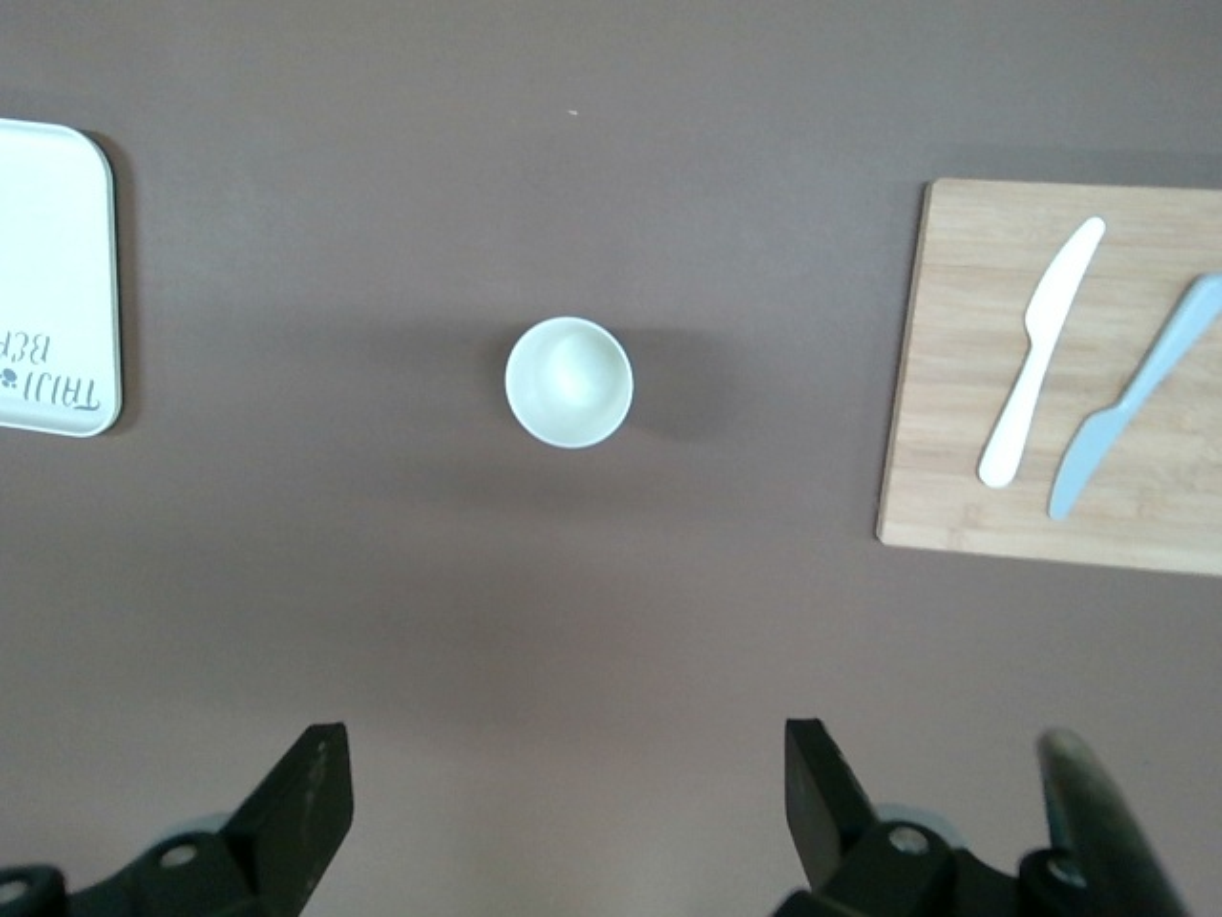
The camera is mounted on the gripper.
To move the wooden cutting board at 1148,514 farther from the middle of the picture, which way would it have to go, right or left?
=> right
Does dragging the wooden cutting board at 1148,514 rightward take it away from the middle of the image?
=> yes
